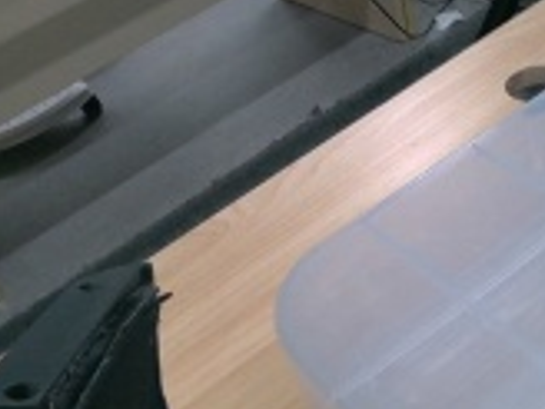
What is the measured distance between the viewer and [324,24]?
79.73 inches

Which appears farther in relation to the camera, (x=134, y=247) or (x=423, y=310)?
(x=134, y=247)

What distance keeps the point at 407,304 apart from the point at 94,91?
2011 mm

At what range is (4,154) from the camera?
78.64 inches

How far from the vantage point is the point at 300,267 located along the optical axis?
20.8cm

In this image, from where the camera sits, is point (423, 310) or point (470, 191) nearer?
point (423, 310)

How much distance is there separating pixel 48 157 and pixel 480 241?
1.83 metres

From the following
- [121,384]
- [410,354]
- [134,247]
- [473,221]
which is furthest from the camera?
[134,247]

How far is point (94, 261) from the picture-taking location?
1542 millimetres

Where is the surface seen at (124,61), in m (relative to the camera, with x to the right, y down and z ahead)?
(-0.433, -0.417, 2.201)

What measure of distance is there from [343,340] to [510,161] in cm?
8.3

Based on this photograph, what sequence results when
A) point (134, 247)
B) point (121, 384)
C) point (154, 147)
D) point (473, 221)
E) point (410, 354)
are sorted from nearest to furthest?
point (121, 384) < point (410, 354) < point (473, 221) < point (134, 247) < point (154, 147)

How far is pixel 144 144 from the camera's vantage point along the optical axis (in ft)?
6.00

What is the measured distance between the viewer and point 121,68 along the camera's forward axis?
218.5cm

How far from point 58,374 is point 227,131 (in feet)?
5.61

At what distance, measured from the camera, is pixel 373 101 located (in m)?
1.68

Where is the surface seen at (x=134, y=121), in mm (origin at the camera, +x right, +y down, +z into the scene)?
(-357, -213, 1934)

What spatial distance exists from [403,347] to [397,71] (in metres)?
1.61

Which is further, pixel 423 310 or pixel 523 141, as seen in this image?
pixel 523 141

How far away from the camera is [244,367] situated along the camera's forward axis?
42.2cm

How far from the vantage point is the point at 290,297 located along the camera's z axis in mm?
202

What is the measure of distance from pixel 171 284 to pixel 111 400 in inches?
16.55

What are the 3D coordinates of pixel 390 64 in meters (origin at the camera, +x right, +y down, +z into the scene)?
(0.289, -0.336, 1.777)
